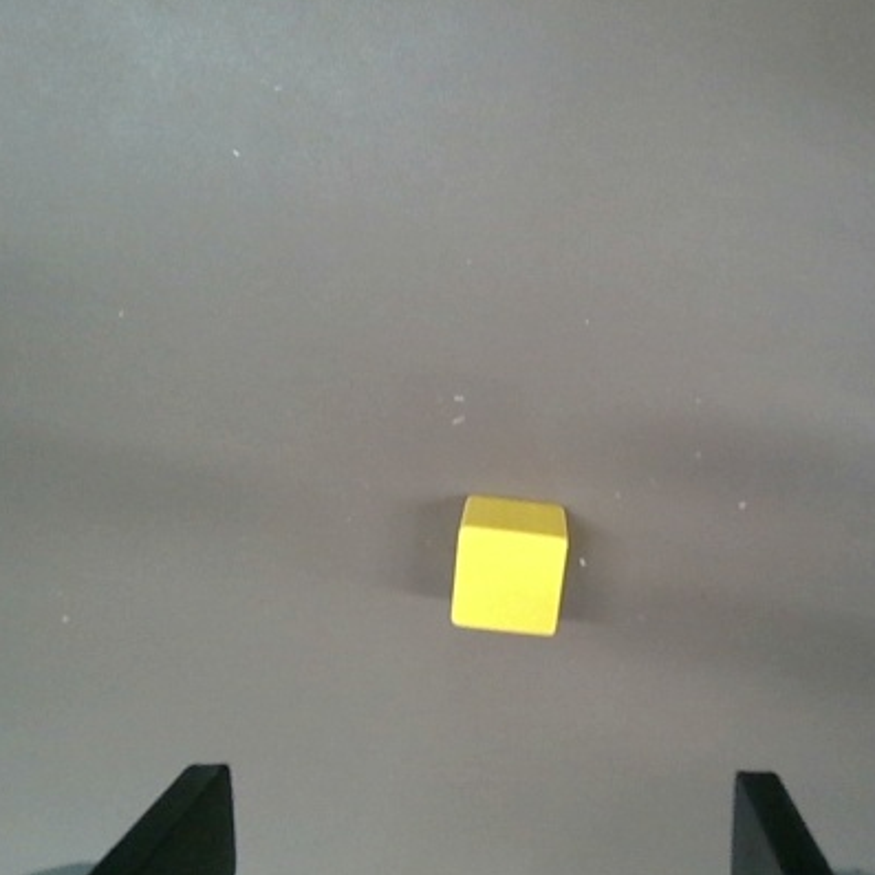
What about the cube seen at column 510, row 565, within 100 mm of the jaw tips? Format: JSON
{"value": false}

